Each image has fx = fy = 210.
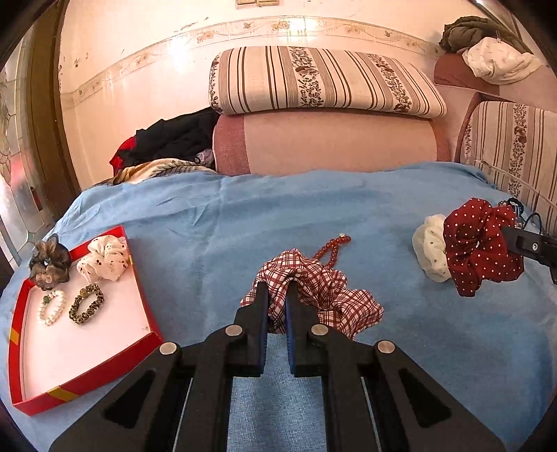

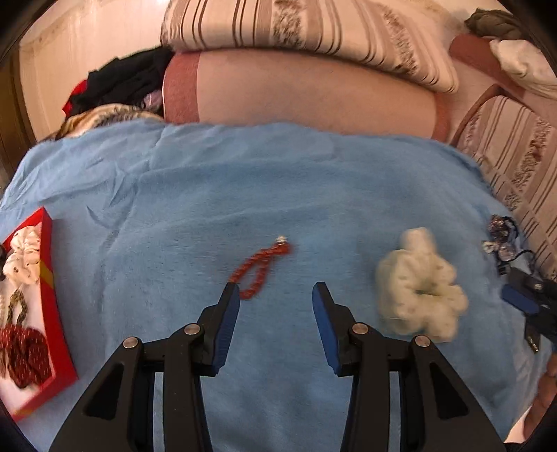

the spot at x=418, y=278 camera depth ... 6.8 inches.
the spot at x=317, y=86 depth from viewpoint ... 14.9 inches.
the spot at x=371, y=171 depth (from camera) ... 12.6 inches.
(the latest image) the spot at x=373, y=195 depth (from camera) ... 11.0 inches.
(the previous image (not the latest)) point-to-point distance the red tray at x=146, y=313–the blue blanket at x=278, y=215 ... 9.6 inches.
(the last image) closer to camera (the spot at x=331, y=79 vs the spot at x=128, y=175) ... The spot at x=128, y=175.
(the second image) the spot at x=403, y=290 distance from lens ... 6.8 inches.
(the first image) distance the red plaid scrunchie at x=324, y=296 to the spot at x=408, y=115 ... 27.3 inches.
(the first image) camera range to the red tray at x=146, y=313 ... 6.2 inches.
